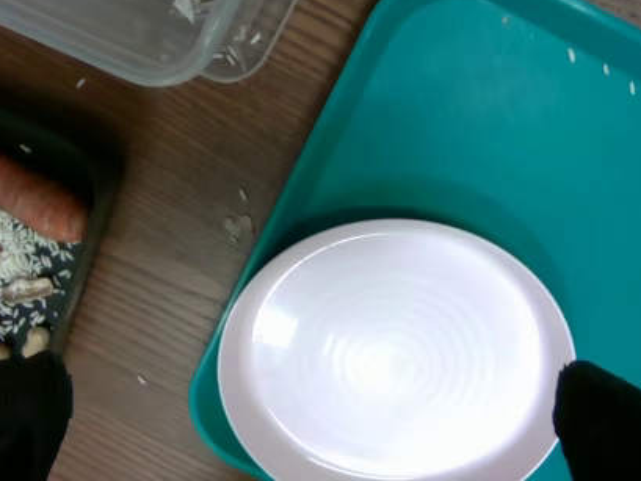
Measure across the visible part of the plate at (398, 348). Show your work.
Physical size: about 18.6 cm
Edge pixels: (220, 349), (572, 349)
Size in pixels = 572 - 220 = 352 px
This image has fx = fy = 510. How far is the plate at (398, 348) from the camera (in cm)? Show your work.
Depth = focal length * physical size / size in pixels = 510 * 18.6 / 352 = 26.9 cm
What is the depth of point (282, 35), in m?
0.247
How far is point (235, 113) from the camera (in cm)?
26.0
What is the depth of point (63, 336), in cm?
29.5
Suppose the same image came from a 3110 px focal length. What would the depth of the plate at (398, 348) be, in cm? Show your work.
Depth = focal length * physical size / size in pixels = 3110 * 18.6 / 352 = 164.3 cm
